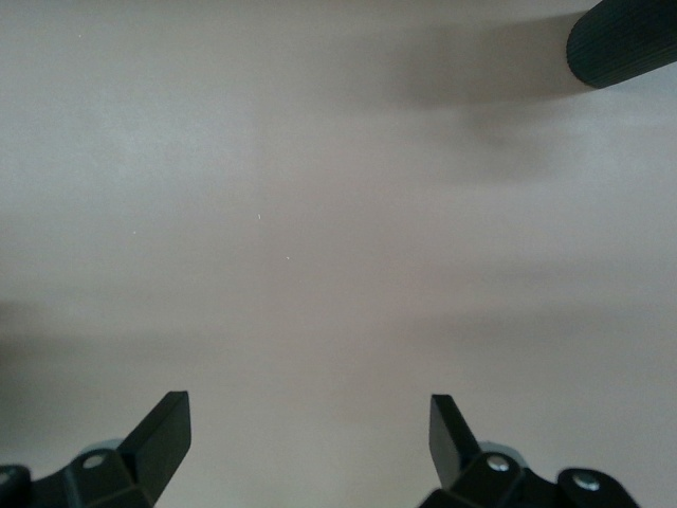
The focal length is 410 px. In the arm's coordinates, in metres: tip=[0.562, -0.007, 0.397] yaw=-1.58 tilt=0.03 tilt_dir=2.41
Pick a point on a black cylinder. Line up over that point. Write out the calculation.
Black cylinder: at (624, 39)
Going straight down, the gripper lands at: (336, 258)
Offset right in the image ≈ 0.281 m
Offset up in the image ≈ 0.231 m
Image right, in the arm's axes = (cos(yaw), sin(yaw)) = (cos(-1.58), sin(-1.58)) = (-0.009, -1.000)
Image up, in the arm's axes = (-sin(yaw), cos(yaw)) = (1.000, -0.009)
Move = offset right · image right + offset up · image up = 0.281 · (-0.009, -1.000) + 0.231 · (1.000, -0.009) = (0.228, -0.283) m
Goal = tip + move = (0.562, -0.007) + (0.228, -0.283) = (0.790, -0.290) m
Distance to move = √(0.228² + (-0.283)²) = 0.363 m
Lined up before moving (within 0.02 m)? 0.363 ≥ 0.02, so no
